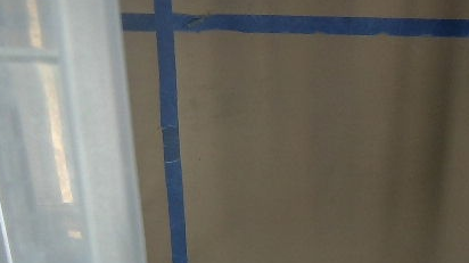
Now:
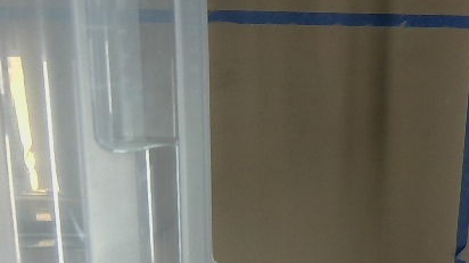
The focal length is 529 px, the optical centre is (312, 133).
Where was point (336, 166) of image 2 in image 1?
[373, 218]
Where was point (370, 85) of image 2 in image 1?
[424, 117]
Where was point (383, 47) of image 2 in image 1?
[445, 65]
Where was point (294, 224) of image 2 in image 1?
out of view
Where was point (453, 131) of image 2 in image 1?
out of view
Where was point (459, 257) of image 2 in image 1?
out of view
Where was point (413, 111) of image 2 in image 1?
out of view
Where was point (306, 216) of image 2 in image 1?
out of view
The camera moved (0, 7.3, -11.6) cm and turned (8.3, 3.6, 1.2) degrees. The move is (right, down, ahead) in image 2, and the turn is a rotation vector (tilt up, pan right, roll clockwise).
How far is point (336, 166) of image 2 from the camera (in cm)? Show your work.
Same point in image 1: (373, 218)
Lens distortion: small
Without the rotation = (373, 218) rotated by (-8.3, -3.6, -1.2) degrees = (344, 297)
Parallax in y = 297 − 166 = 131 px
Pixels from centre = 297 − 133 = 164 px
Depth = (focal length × move down − pixels from centre × move ahead) / parallax = (529 × 7.3 − 164 × (-11.6)) / 131 = (3861.7 − (-1902.4)) / 131 = 5764.1 / 131 = 44.0 cm
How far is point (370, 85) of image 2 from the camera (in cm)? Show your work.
Same point in image 1: (424, 117)
Lens distortion: small
Without the rotation = (424, 117) rotated by (-8.3, -3.6, -1.2) degrees = (391, 192)
Parallax in y = 192 − 85 = 107 px
Pixels from centre = 192 − 133 = 59 px
Depth = (focal length × move down − pixels from centre × move ahead) / parallax = (529 × 7.3 − 59 × (-11.6)) / 107 = (3861.7 − (-684.4)) / 107 = 4546.1 / 107 = 42.5 cm
